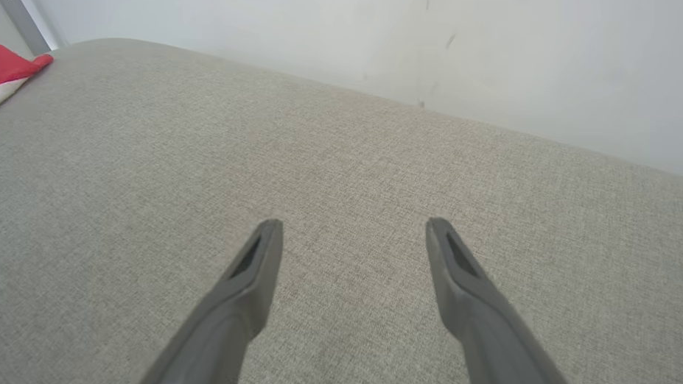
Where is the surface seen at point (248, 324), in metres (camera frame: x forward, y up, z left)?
(0.081, -0.029, 0.021)

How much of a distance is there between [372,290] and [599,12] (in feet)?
1.13

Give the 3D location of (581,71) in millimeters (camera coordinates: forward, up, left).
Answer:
(354, 125, -248)

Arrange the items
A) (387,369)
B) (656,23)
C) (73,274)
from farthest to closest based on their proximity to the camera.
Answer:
(656,23), (73,274), (387,369)

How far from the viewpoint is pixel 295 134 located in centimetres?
27.0

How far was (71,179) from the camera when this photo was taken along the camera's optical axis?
24.9 cm

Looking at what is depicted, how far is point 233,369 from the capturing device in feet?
0.24

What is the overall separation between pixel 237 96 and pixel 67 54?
0.975 feet

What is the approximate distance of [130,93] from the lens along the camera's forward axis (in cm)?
34.2

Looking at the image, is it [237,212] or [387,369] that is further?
[237,212]

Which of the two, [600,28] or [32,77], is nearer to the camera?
[600,28]

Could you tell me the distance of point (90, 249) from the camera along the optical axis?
0.662 ft

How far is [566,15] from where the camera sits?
0.33 metres

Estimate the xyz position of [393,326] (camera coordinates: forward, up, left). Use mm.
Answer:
(154, -58, -22)

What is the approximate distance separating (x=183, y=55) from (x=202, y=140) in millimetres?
215

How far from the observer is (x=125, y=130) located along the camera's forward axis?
0.946 feet

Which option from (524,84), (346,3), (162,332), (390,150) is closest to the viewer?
(162,332)

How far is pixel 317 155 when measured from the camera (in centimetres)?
24.8

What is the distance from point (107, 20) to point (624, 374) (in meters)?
0.99

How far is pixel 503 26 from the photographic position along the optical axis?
14.61 inches

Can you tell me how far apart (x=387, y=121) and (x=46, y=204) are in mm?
238

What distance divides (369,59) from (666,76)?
1.081ft

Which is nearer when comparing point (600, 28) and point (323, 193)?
point (323, 193)
